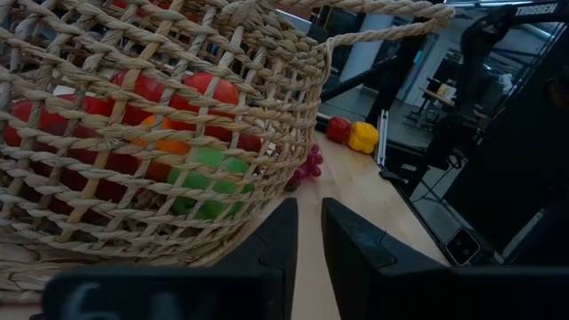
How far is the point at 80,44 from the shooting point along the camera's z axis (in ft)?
0.568

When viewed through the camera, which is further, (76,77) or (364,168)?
(364,168)

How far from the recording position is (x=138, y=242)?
212 mm

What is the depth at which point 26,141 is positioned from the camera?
0.567 ft

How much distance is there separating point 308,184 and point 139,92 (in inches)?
12.66

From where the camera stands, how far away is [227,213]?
0.251 m

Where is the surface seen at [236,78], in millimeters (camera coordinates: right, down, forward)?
(-36, -60, 204)

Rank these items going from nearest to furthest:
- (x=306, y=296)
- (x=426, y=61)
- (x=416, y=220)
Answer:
(x=306, y=296) < (x=416, y=220) < (x=426, y=61)

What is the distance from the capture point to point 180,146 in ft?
0.672

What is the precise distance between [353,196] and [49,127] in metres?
0.413

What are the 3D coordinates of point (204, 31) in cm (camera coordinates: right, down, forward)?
(-5.4, -8.7, 18.9)

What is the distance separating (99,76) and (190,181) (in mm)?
89

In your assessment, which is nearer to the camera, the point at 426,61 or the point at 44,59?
the point at 44,59

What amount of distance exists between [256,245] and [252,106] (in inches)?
6.82

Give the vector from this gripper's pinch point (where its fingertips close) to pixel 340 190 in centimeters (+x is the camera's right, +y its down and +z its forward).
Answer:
(7.9, 2.8, 37.7)

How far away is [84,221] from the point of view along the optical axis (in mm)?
201

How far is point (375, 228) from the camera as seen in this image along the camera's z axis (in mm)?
79

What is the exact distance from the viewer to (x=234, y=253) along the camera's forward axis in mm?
63

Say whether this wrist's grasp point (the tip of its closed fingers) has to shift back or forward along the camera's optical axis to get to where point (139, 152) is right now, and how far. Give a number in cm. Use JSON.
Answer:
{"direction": "forward", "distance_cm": 7.5}

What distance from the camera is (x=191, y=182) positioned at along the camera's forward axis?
21.2 centimetres

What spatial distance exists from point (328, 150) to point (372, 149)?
152mm

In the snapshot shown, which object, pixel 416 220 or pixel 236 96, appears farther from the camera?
pixel 416 220

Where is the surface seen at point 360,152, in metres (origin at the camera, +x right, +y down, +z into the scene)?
(0.184, -0.027, 0.722)

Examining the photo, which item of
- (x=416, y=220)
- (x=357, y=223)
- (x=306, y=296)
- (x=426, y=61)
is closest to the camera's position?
(x=357, y=223)

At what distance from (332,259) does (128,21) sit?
0.615 feet

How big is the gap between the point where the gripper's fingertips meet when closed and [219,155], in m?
0.126

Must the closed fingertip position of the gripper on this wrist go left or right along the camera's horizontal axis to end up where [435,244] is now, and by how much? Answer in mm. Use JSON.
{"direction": "right", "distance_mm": 218}
